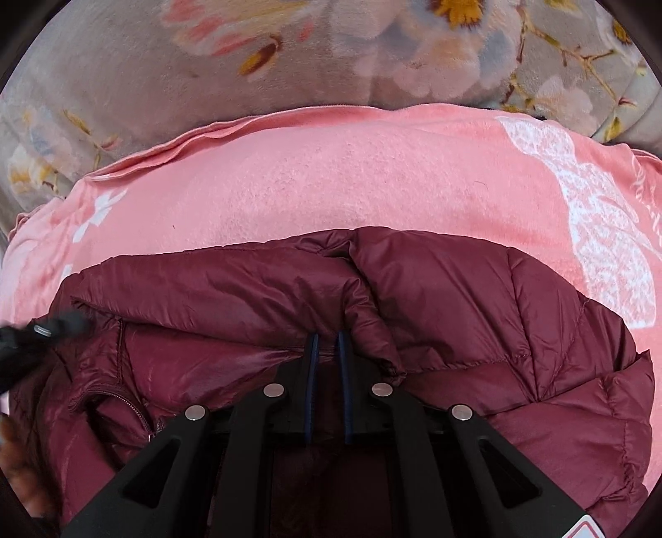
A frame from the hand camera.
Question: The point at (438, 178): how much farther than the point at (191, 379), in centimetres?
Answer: around 4.9 centimetres

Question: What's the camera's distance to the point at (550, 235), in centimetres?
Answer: around 12.7 centimetres

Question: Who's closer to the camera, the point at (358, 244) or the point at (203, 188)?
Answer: the point at (358, 244)

